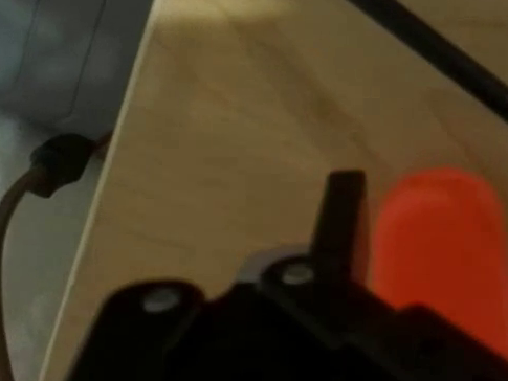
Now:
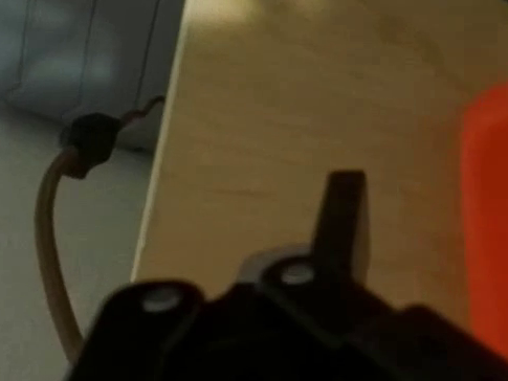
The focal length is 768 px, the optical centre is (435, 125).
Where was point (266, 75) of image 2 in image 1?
[201, 135]
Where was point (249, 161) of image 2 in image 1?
[177, 214]
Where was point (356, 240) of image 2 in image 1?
on the gripper
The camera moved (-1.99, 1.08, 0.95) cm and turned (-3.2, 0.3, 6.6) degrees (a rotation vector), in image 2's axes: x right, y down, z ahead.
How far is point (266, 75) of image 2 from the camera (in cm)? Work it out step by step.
Match in image 1: (201, 135)
Lens distortion: small
Without the rotation = (201, 135) rotated by (3.2, -0.3, -6.6) degrees = (197, 119)
Shift in x = 197 - 266 = -69 px
Pixels from centre = 197 - 435 = -238 px
Depth = (focal length * move right - pixels from centre * move ahead) / shift = (768 * (-1.99) - (-238) * 0.95) / (-69) = (-1528.32 - (-226.1)) / (-69) = -1302.22 / (-69) = 18.9 cm
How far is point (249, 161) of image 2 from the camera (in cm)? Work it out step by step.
Match in image 1: (177, 214)
Lens distortion: small
Without the rotation = (177, 214) rotated by (3.2, -0.3, -6.6) degrees = (184, 200)
Shift in x = 184 - 249 = -65 px
Pixels from centre = 184 - 435 = -251 px
Depth = (focal length * move right - pixels from centre * move ahead) / shift = (768 * (-1.99) - (-251) * 0.95) / (-65) = (-1528.32 - (-238.45)) / (-65) = -1289.87 / (-65) = 19.8 cm
